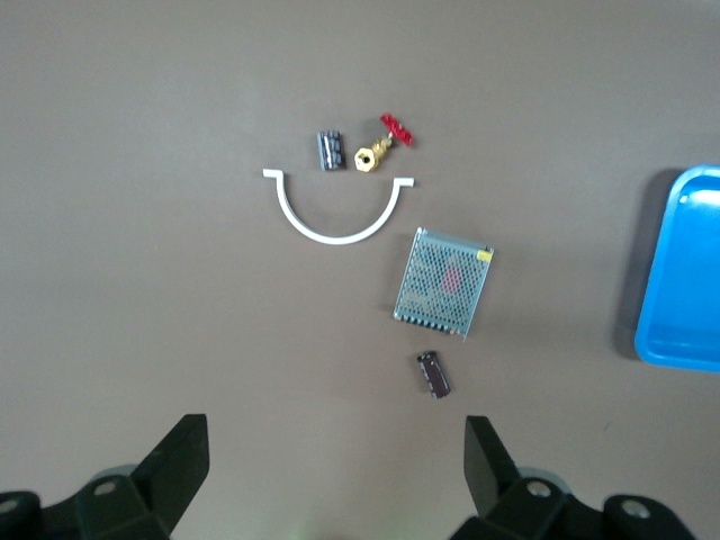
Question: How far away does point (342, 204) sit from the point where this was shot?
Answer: 59.5 cm

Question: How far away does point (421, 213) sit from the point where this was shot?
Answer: 59.2 cm

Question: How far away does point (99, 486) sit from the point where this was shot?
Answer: 10.8 cm

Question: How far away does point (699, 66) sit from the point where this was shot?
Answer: 54.2 cm

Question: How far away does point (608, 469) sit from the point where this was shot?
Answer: 64.7 cm

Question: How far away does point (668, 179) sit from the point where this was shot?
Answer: 56.7 cm

